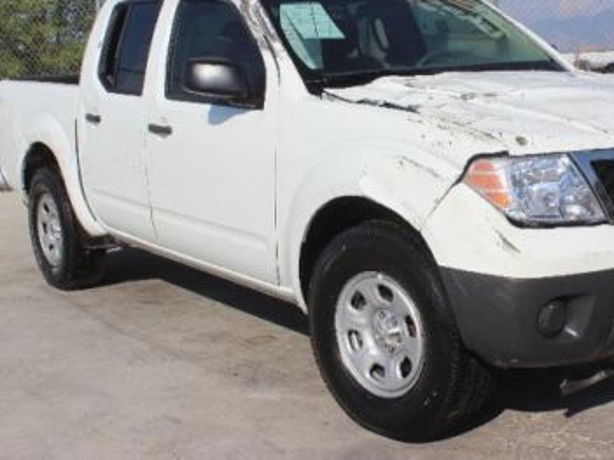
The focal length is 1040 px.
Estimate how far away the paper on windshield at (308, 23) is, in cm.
476.2
